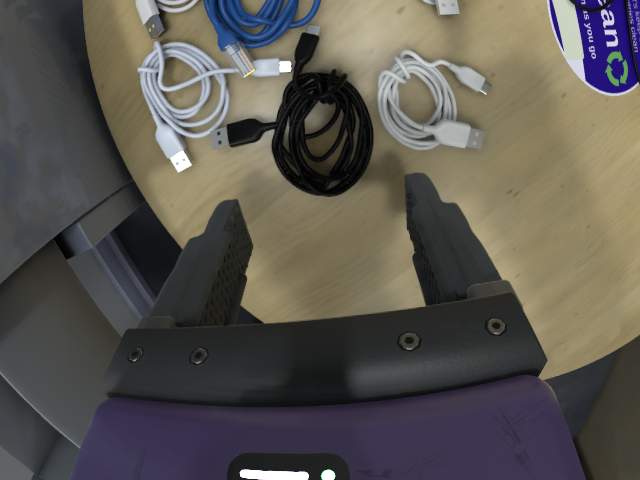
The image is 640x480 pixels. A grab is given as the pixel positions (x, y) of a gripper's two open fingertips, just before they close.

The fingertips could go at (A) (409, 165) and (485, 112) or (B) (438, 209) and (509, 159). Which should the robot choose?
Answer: A

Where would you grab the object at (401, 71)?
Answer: [[392, 44], [464, 161]]

